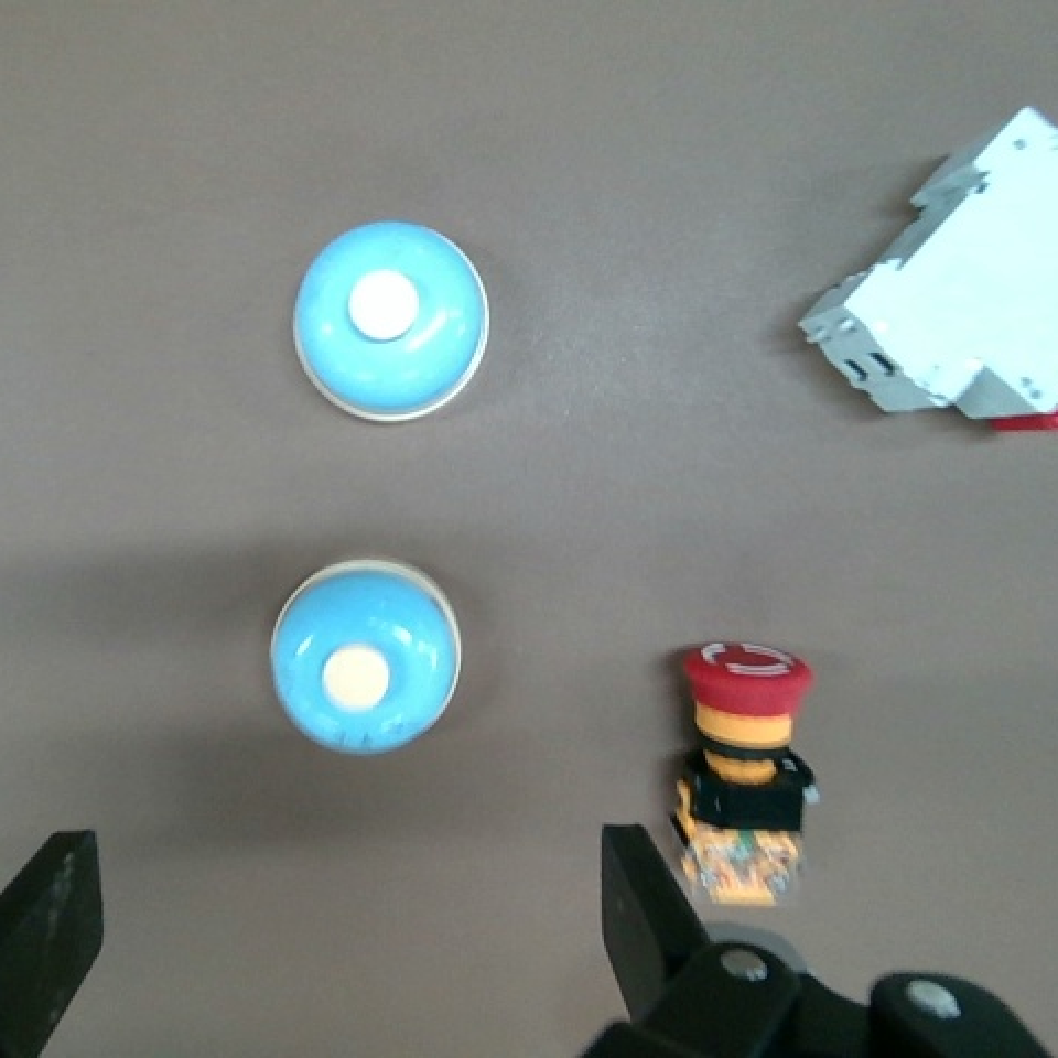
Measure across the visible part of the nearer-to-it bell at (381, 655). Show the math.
Actual span ≈ 5.9 cm
Edges: (272, 655), (459, 655)
Span in pixels = 459 - 272 = 187 px
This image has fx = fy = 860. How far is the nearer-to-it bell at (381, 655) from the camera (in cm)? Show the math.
Depth = focal length × actual span / span in pixels = 860 × 5.9 / 187 = 27.1 cm
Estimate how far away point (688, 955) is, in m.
0.112
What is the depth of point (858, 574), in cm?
28.5
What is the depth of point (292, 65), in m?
0.282
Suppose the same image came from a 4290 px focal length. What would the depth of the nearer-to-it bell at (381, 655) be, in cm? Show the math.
Depth = focal length × actual span / span in pixels = 4290 × 5.9 / 187 = 135.4 cm
